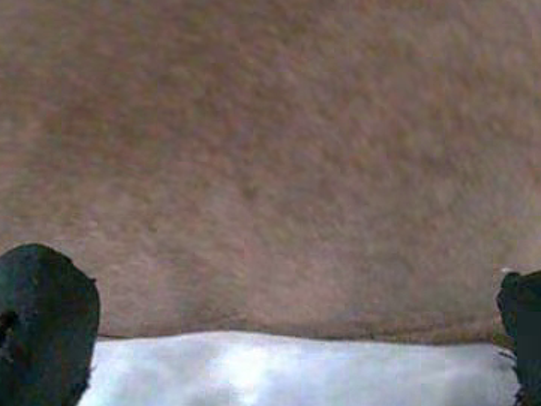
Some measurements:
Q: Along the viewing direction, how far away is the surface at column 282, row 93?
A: The camera is 18 centimeters from the surface at column 282, row 93.
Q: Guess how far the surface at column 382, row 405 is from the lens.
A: Estimated at 14 centimeters.
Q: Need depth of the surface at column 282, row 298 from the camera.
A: Depth: 16 centimeters.
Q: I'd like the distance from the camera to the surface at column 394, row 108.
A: Approximately 17 centimeters.
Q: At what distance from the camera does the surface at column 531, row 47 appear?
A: Approximately 16 centimeters.
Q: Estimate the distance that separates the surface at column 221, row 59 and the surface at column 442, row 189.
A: I'd say 8 centimeters.
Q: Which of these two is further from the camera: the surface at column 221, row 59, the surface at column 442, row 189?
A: The surface at column 221, row 59 is deeper.
